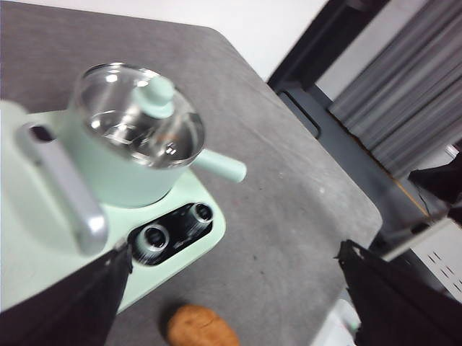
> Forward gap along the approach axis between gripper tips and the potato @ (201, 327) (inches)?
7.8 inches
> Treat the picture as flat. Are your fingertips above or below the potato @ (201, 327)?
above
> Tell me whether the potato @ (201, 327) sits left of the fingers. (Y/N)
Y
